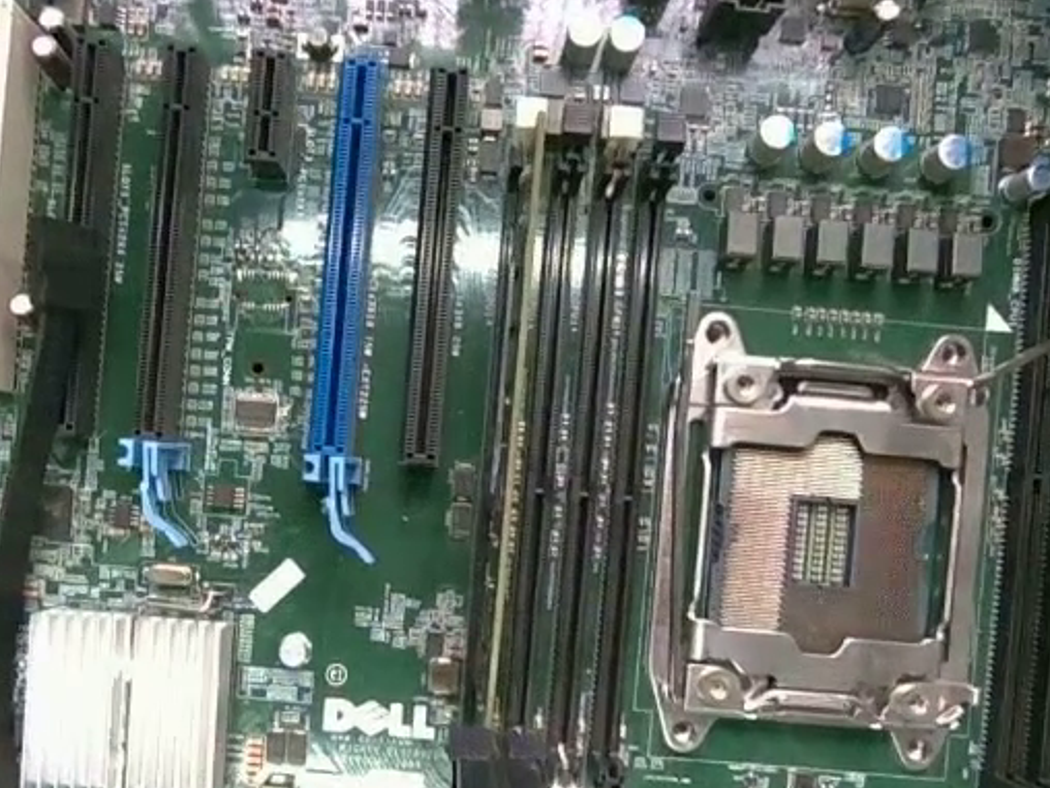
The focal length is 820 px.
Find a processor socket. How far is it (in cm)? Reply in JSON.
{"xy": [821, 534], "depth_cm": 19.2}
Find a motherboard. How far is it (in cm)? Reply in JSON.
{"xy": [408, 369], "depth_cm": 19.0}
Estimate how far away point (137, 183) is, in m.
0.192
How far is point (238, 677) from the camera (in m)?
0.192
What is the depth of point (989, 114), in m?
0.192
